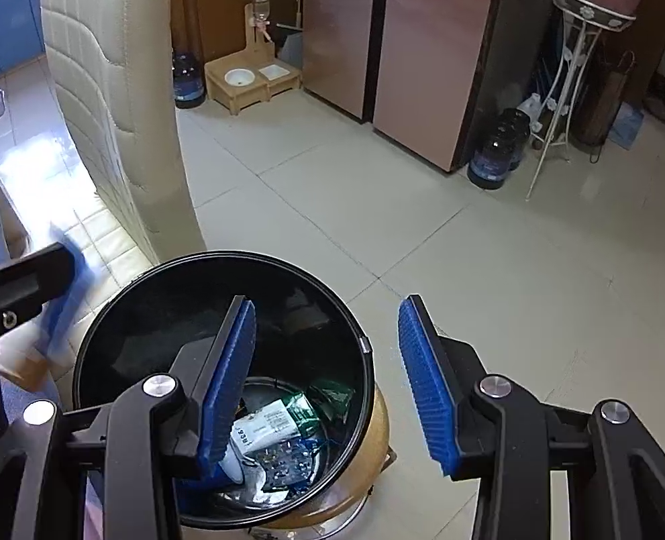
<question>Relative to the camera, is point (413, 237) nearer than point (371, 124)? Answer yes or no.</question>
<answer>yes</answer>
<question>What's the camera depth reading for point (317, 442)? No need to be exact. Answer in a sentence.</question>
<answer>Relative to the camera, point (317, 442) sits at a depth of 0.5 metres.</answer>
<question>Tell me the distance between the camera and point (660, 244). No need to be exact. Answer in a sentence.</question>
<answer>The image puts point (660, 244) at a depth of 1.3 metres.</answer>
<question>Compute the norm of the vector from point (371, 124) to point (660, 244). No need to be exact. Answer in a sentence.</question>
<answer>As the crow flies, point (371, 124) to point (660, 244) is 1.4 metres.</answer>
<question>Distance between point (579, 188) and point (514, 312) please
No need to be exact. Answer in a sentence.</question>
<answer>As the crow flies, point (579, 188) to point (514, 312) is 0.8 metres.</answer>
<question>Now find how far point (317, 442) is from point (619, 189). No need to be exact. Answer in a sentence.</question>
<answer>A straight line from point (619, 189) to point (317, 442) would be 1.7 metres long.</answer>
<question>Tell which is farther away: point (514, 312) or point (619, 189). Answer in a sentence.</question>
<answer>Of point (514, 312) and point (619, 189), the one with the larger depth is point (619, 189).</answer>
